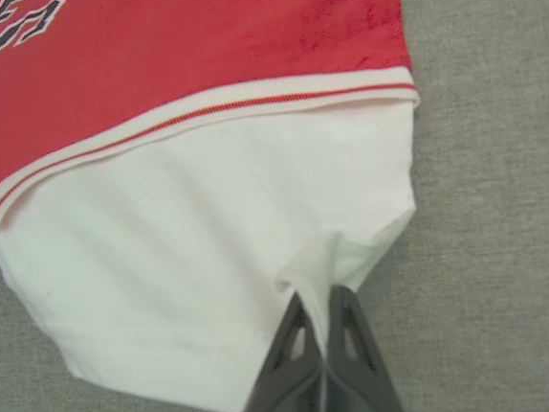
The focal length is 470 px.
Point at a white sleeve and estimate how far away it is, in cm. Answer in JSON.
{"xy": [178, 257], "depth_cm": 17.1}
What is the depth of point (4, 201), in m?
0.179
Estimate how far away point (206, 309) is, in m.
0.166
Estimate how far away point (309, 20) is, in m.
0.181
